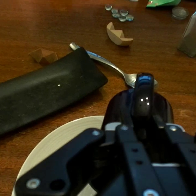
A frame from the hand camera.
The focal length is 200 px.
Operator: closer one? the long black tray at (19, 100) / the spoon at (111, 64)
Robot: The long black tray
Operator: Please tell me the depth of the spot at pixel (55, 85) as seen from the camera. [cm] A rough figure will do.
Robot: 35 centimetres
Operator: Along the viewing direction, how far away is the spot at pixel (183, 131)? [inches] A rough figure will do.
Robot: 5 inches
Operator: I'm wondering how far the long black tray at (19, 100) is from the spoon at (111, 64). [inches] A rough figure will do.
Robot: 7 inches
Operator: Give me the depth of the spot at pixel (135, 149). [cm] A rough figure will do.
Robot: 10 centimetres
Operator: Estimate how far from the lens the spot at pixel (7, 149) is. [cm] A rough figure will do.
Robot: 31 centimetres
